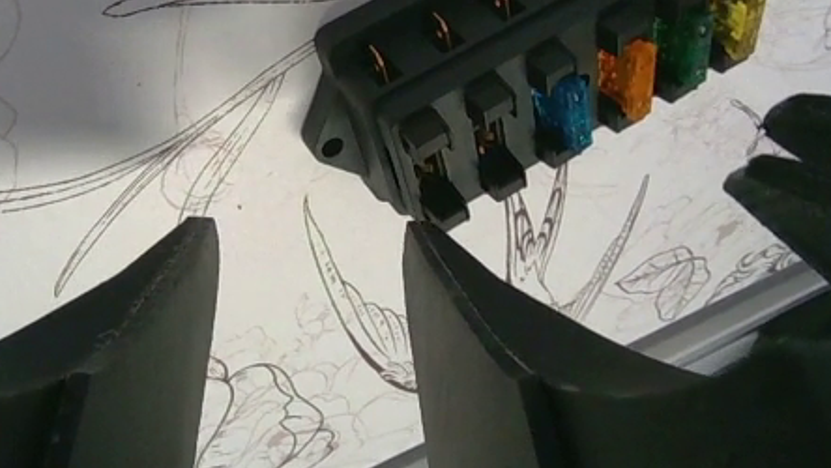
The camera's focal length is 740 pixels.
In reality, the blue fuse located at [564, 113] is 1.1 centimeters wide.
